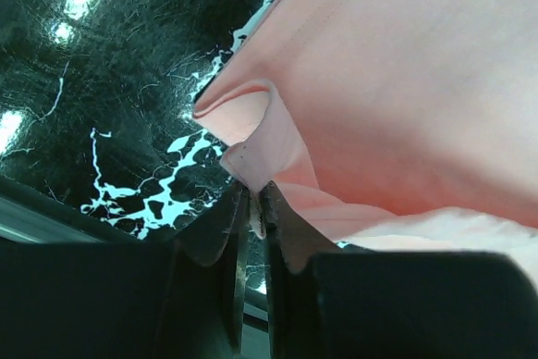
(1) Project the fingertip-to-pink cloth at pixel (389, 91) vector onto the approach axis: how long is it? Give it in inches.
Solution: 2.5
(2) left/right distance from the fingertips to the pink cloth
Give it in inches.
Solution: right: 2.8
